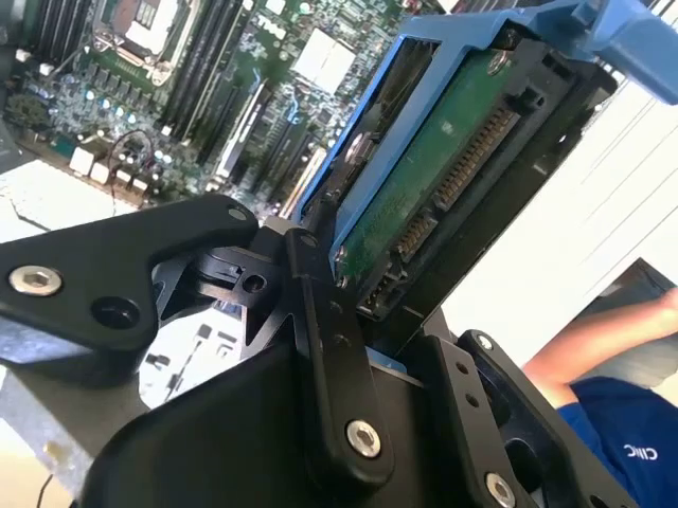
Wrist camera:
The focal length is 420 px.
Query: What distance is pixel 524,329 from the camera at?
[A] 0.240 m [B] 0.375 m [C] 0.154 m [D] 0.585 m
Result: [D]
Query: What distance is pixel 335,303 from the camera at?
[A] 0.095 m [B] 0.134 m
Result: [A]
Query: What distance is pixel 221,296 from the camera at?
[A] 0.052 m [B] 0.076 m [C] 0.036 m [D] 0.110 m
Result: [D]
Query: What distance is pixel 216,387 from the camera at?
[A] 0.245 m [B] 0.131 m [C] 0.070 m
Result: [C]
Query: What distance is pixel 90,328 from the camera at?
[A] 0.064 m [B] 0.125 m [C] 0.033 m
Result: [A]
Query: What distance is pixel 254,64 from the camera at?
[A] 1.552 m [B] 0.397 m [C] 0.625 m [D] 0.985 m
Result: [B]
